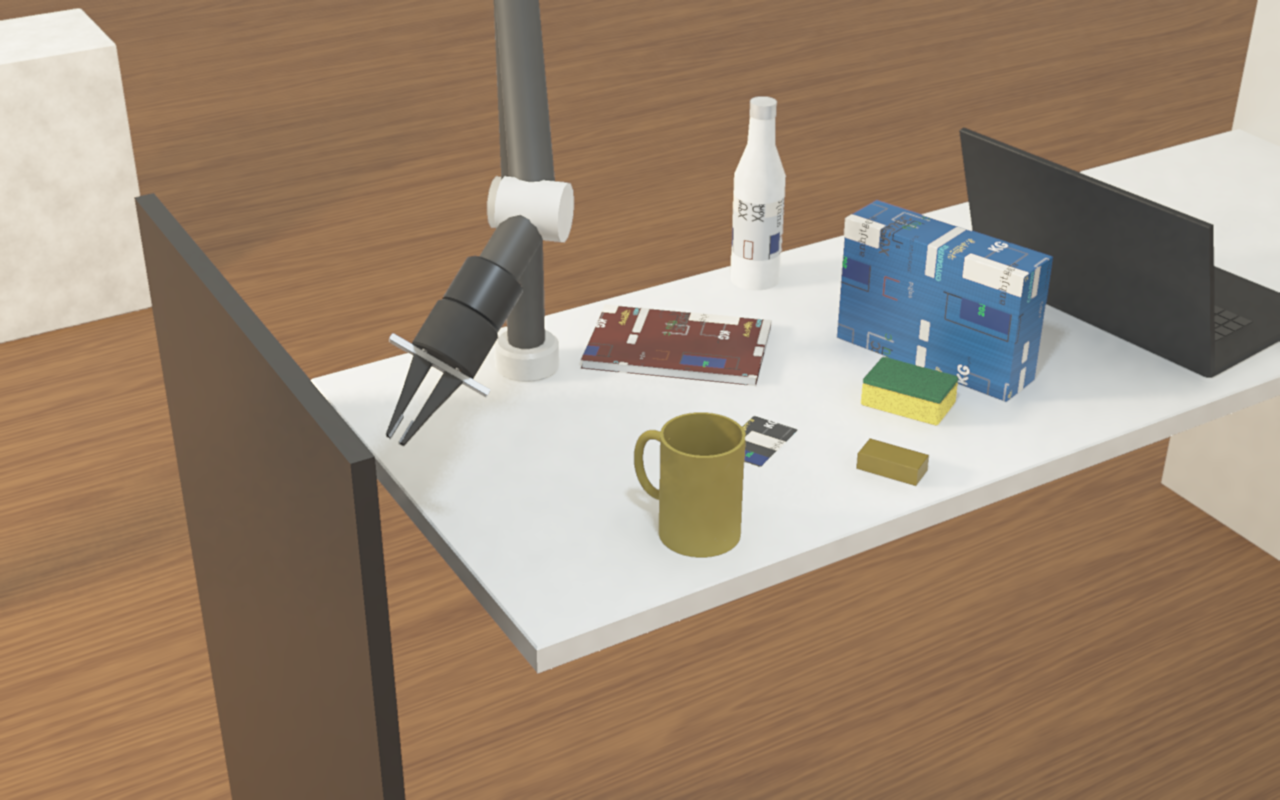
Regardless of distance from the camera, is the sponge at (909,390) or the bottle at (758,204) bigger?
bottle

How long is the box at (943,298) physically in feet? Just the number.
0.8

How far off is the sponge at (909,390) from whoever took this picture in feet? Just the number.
5.8

